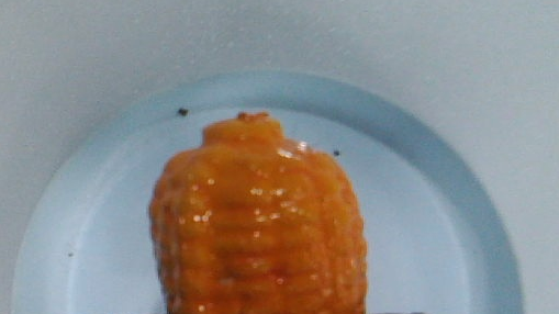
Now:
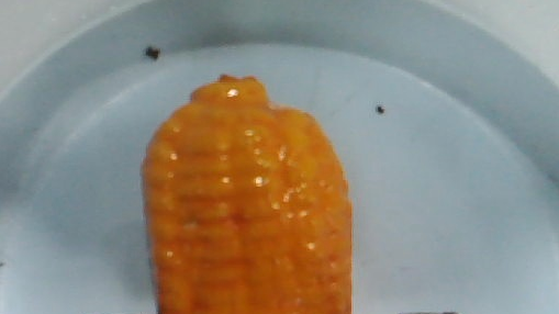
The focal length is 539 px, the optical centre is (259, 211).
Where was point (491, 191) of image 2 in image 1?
[415, 210]
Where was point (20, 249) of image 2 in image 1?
[86, 246]
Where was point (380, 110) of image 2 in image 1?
[337, 153]
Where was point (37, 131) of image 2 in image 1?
[101, 163]
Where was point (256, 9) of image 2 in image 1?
[254, 84]
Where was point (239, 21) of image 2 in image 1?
[243, 92]
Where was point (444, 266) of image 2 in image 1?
[383, 262]
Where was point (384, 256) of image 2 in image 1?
hidden
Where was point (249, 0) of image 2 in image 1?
[250, 78]
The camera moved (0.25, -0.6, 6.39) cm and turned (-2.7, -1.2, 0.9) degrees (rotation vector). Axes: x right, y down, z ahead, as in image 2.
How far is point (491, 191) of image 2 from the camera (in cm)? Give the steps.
Same point in image 1: (415, 210)
Lens distortion: small
With the camera's turn undone = (415, 210) rotated by (2.7, 1.2, -0.9) degrees = (427, 182)
Disparity in x = 427 - 491 = -64 px
Pixels from centre = 427 - 259 = 168 px
Depth = (focal length * move right - pixels from centre * move ahead) / disparity = (539 * 0.25 - 168 * 6.39) / (-64) = (134.75 - 1073.52) / (-64) = -938.77 / (-64) = 14.7 cm
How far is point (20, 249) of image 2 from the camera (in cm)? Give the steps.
Same point in image 1: (86, 246)
Lens distortion: small
With the camera's turn undone = (86, 246) rotated by (2.7, 1.2, -0.9) degrees = (99, 223)
Disparity in x = 99 - 20 = 79 px
Pixels from centre = 99 - 259 = -160 px
Depth = (focal length * move right - pixels from centre * move ahead) / disparity = (539 * 0.25 - (-160) * 6.39) / 79 = (134.75 - (-1022.4)) / 79 = 1157.15 / 79 = 14.6 cm
